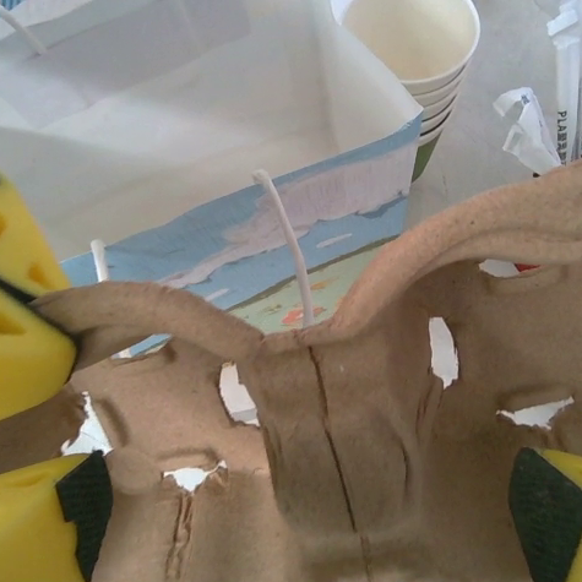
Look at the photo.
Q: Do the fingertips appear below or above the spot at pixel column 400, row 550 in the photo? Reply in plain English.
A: The fingertips appear above the spot at pixel column 400, row 550 in the photo.
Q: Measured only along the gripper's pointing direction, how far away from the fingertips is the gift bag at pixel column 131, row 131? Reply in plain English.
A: About 23.1 centimeters along the axis.
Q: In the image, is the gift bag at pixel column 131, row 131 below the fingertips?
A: No.
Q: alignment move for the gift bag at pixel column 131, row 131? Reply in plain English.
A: Shift 10.4 centimeters to the left and 3.4 centimeters up.
